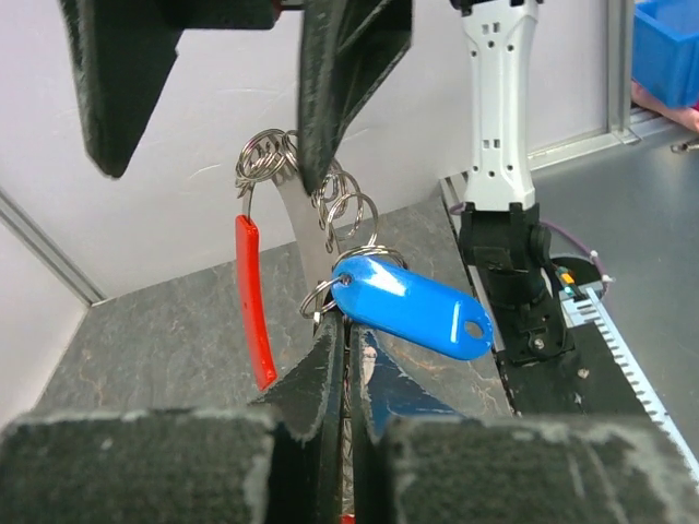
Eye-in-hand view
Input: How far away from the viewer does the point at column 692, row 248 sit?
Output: 54.4 cm from the camera.
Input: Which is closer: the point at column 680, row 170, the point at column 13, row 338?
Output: The point at column 680, row 170, I think.
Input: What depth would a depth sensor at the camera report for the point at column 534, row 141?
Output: Roughly 77.9 cm.
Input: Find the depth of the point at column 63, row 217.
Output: It's 84.9 cm away.
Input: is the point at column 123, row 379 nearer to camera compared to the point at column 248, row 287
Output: no
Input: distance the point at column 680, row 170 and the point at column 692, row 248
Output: Looks like 15.8 cm.
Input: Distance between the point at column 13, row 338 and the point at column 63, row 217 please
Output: About 22.2 cm.
